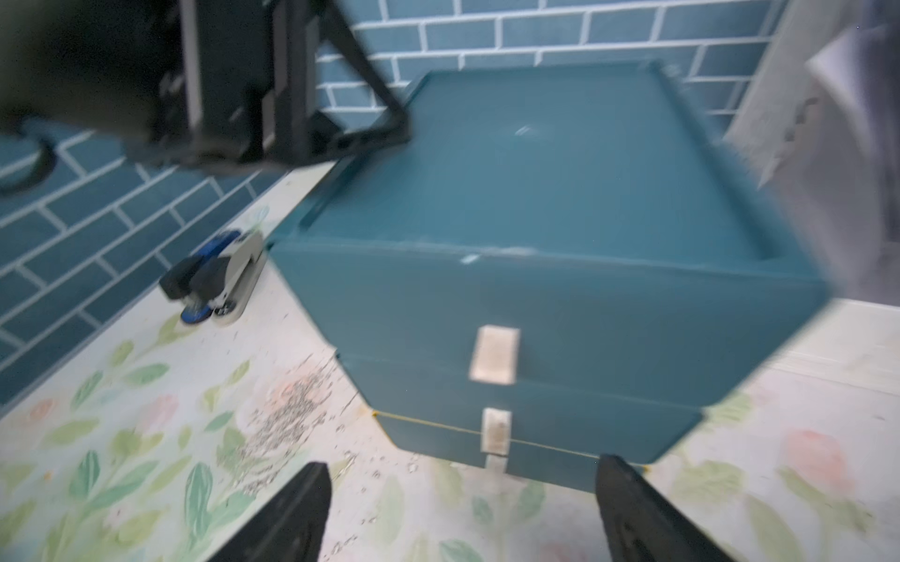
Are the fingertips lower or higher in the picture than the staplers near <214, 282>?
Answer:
lower
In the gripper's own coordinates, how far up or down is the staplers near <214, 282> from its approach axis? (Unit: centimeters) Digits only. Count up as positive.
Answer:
-8.2
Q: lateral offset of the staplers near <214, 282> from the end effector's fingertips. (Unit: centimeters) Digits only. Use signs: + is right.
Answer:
-29.9
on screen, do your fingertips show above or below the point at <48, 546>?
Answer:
above
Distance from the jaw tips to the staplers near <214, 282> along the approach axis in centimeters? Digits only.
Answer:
29.1
